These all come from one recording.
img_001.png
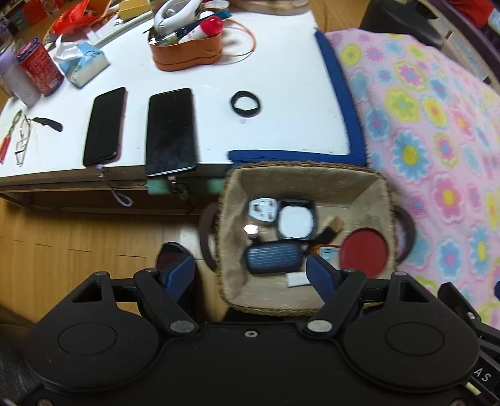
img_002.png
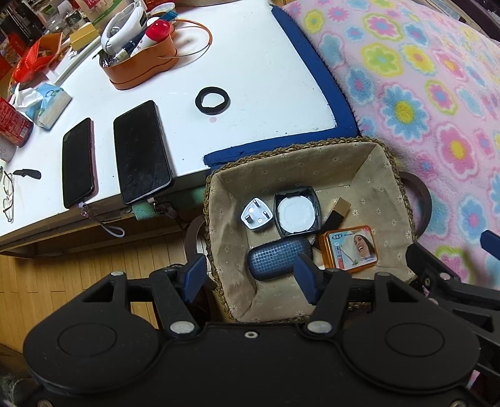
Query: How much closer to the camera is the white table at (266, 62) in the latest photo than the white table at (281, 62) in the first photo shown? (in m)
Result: 0.055 m
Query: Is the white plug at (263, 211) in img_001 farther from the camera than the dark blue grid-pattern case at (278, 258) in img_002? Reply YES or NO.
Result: YES
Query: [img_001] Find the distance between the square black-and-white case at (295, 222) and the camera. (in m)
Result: 0.353 m
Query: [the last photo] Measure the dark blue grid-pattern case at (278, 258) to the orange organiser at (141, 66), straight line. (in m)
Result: 0.378 m
